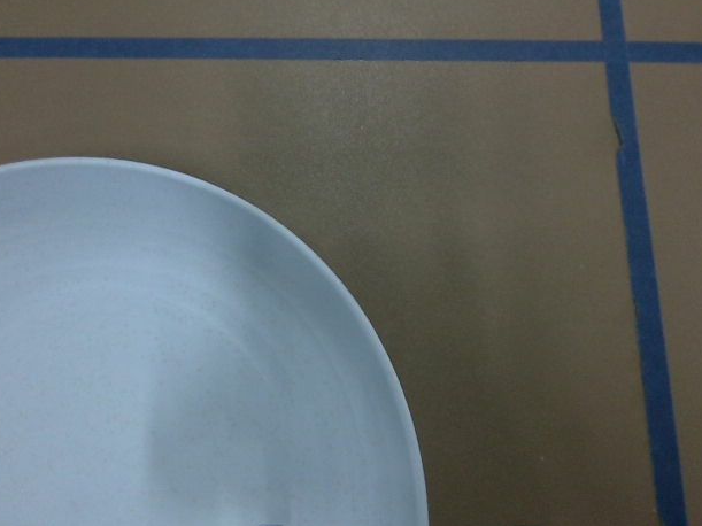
What's the z-distance of the surface at (78, 342) from the camera in cm? Roughly is fine.
19 centimeters
the depth at the surface at (540, 193) in cm? Roughly is fine.
21 centimeters
What is the distance between the camera and the surface at (600, 392) in cm? Roughly is fine.
19 centimeters
how far apart the surface at (652, 164) and the surface at (540, 193)
Report lengths in cm. Roughly is fine.
5 centimeters
what depth is the surface at (135, 356) at
Report lengths in cm. Roughly is fine.
19 centimeters
How far from the camera would you say the surface at (652, 164) is in cm? Roughly is fine.
21 centimeters
Tell me the distance from the viewpoint to the surface at (326, 225). Report lengths in cm. Roughly is fine.
21 centimeters
